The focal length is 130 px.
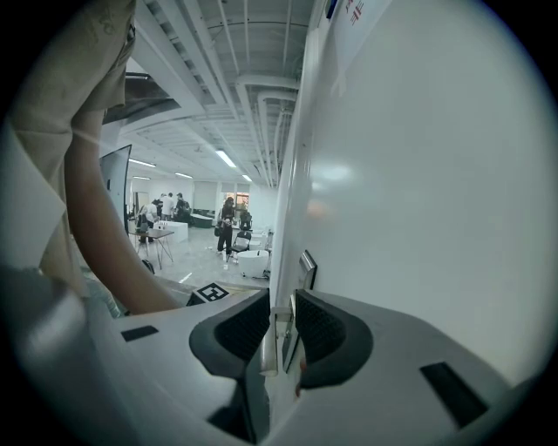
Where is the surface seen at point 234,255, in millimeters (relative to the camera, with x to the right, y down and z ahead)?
(-1331, 842, 3589)

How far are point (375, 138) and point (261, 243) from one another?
3.67m

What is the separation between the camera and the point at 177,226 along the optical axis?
372.0 cm

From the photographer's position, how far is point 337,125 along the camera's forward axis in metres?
0.14

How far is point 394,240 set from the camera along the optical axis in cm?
6.3

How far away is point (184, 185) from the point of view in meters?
3.83

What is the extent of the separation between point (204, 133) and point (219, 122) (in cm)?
76.0

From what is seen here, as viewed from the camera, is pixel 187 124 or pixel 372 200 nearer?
pixel 372 200

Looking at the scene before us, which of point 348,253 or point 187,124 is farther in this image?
point 187,124

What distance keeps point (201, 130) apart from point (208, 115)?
2.694ft

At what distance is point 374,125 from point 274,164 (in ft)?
10.65

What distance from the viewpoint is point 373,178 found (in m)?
0.09

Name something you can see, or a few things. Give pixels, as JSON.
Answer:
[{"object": "silver handle", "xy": [271, 335]}]

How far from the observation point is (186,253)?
10.183 ft

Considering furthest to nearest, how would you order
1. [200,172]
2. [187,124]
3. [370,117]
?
[200,172]
[187,124]
[370,117]

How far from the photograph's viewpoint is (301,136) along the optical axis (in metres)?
0.33

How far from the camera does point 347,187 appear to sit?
12.3cm

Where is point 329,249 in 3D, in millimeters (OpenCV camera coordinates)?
(58, 29, 154)
